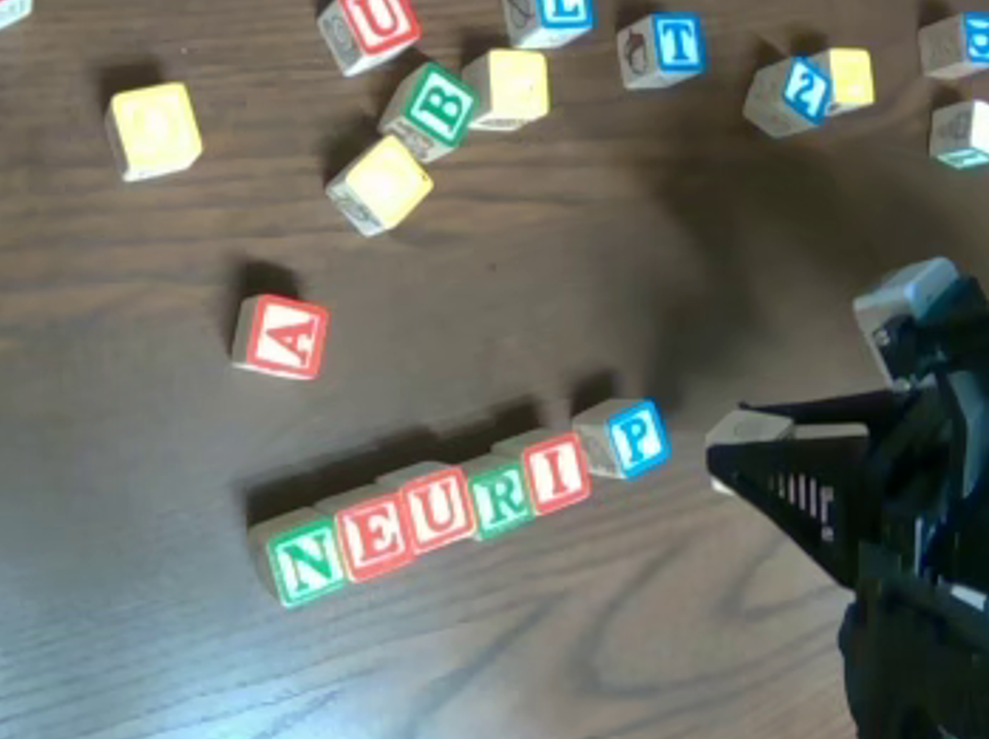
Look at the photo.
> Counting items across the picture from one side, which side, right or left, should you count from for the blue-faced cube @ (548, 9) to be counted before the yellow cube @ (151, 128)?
right
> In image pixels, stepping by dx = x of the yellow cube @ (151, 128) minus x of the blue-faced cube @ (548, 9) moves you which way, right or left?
left
